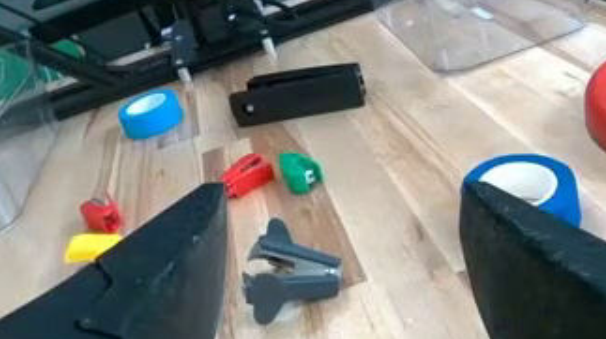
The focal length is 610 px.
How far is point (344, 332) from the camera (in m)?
0.31
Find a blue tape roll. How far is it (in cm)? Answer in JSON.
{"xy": [152, 113], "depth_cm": 61.1}
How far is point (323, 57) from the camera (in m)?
0.67
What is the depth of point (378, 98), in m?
0.54
